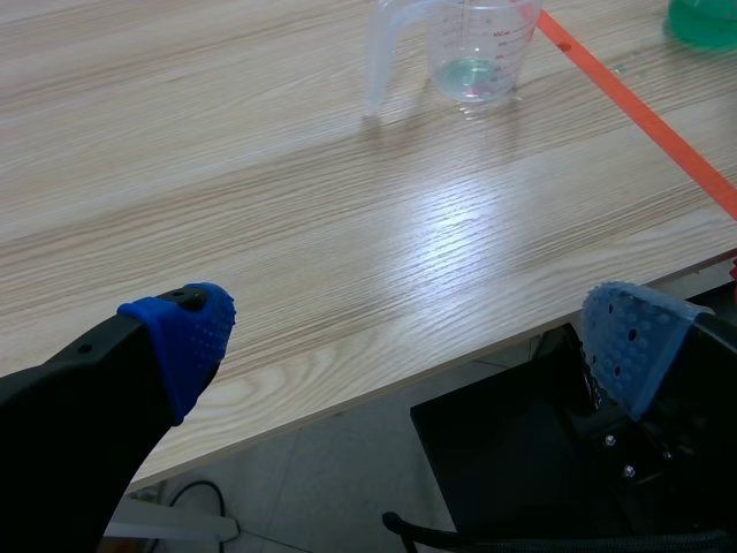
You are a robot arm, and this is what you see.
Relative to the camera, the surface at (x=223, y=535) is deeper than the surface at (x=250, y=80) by 38 centimetres.
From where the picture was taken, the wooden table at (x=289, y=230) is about 31 centimetres away.
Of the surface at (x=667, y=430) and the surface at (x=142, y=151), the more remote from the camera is the surface at (x=142, y=151).
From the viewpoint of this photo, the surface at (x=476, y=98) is 36 centimetres away.
